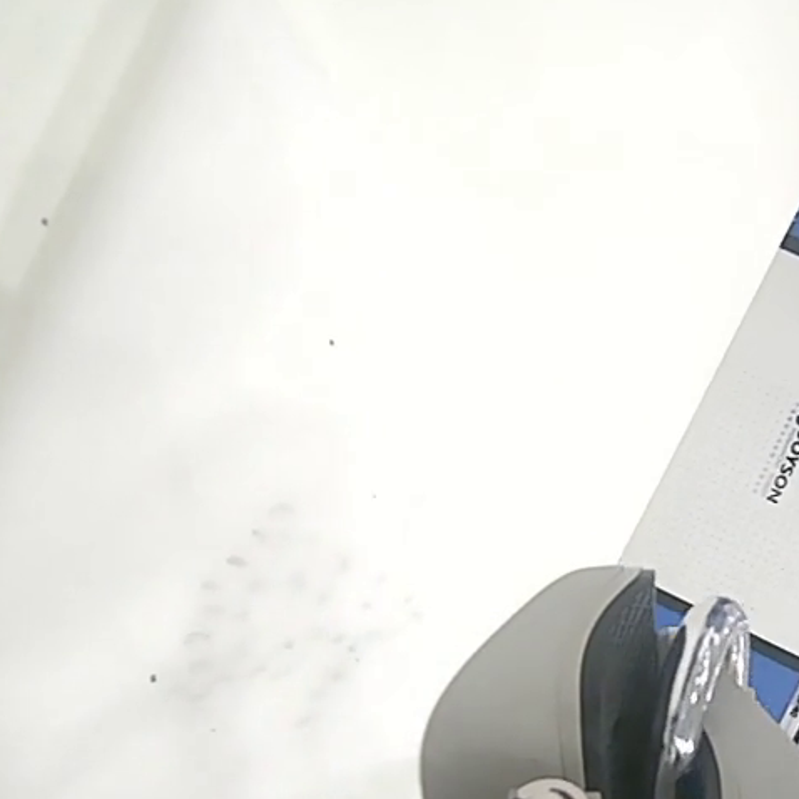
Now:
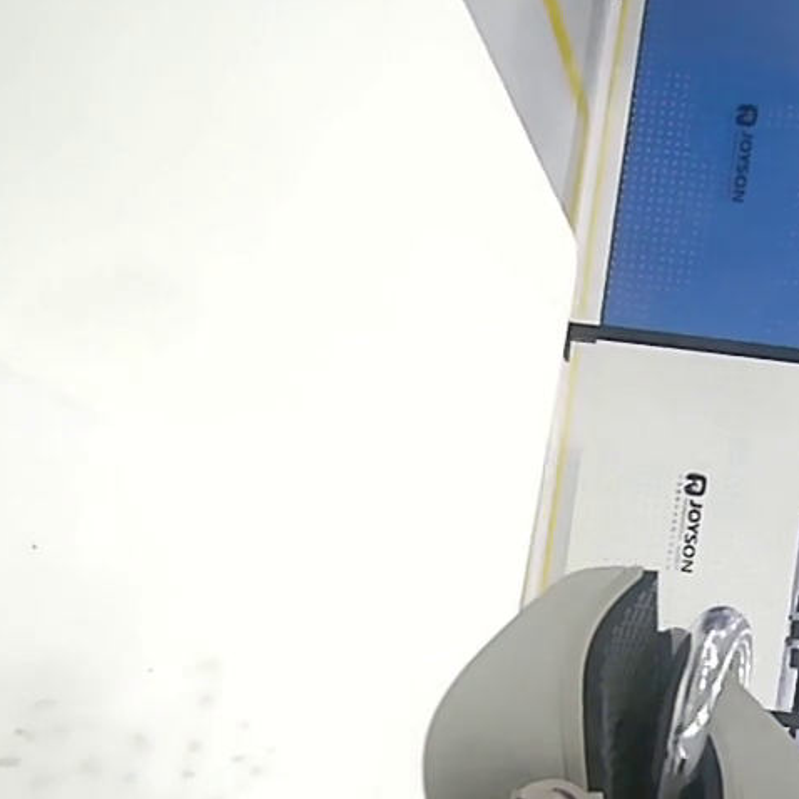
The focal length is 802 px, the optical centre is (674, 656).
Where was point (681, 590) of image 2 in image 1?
[758, 522]
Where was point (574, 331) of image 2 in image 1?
hidden
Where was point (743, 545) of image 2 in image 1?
out of view
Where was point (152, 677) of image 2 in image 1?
[373, 503]
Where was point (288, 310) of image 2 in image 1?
[601, 145]
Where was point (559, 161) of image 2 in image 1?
hidden
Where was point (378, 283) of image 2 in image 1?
[674, 138]
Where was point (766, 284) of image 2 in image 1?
out of view
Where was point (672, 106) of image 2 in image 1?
out of view
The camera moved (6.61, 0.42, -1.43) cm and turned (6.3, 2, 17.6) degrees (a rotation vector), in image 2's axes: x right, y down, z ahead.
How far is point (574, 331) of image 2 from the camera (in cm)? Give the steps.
Same point in image 1: hidden, so can't triangulate
Estimated depth ≈ 373.2 cm
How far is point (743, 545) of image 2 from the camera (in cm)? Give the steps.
Same point in image 1: out of view, so can't triangulate
Estimated depth ≈ 366.2 cm
